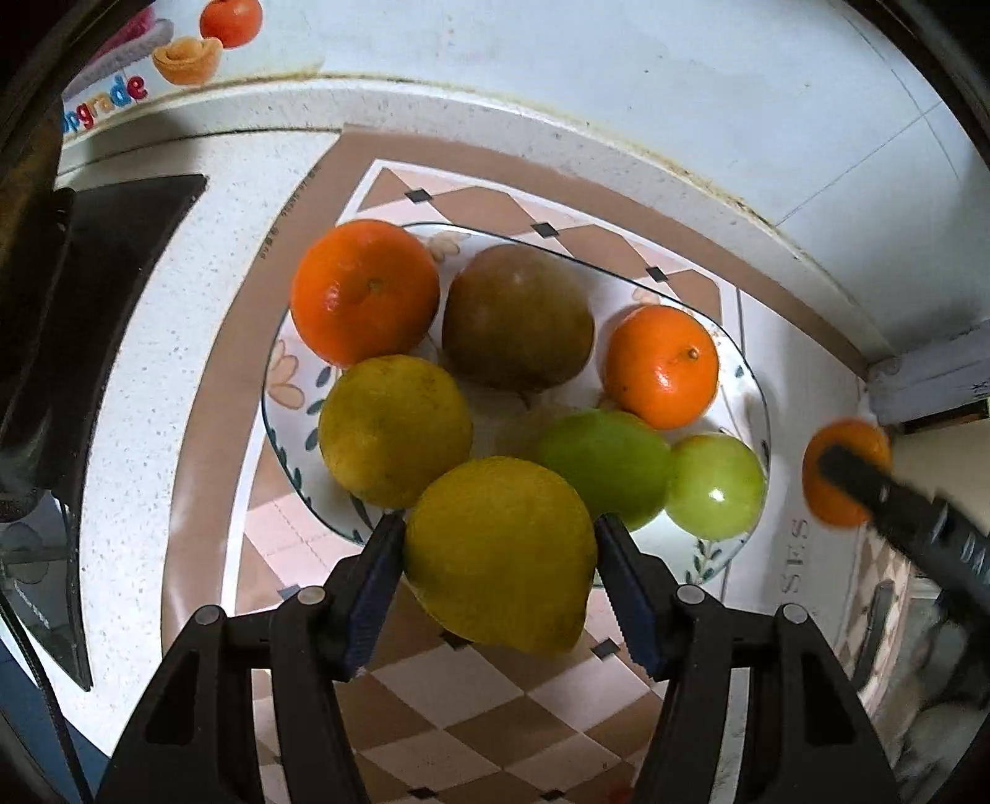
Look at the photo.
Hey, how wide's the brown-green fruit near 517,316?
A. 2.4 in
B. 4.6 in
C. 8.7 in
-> A. 2.4 in
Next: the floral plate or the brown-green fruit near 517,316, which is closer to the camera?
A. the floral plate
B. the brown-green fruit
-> B. the brown-green fruit
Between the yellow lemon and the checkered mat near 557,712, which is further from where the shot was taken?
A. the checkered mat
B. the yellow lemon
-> A. the checkered mat
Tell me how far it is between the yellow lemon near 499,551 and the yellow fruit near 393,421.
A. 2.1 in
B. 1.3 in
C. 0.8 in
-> A. 2.1 in
